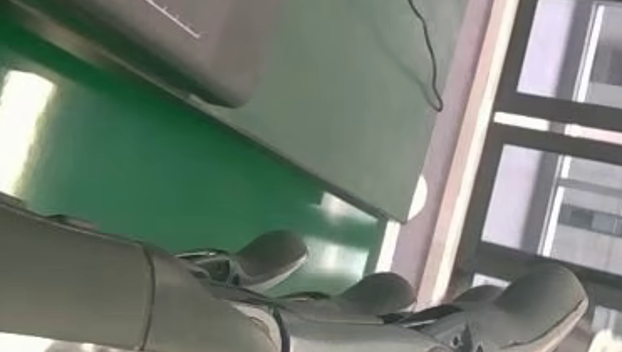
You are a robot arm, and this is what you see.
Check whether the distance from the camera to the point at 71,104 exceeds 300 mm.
Yes.
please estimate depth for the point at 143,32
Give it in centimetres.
Around 34.6 cm.
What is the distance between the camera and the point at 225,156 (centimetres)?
Around 52.0 cm.
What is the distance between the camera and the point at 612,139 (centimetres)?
Around 275.6 cm.
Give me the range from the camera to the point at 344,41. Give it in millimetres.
Around 546 mm.
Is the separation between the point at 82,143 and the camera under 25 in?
Yes.
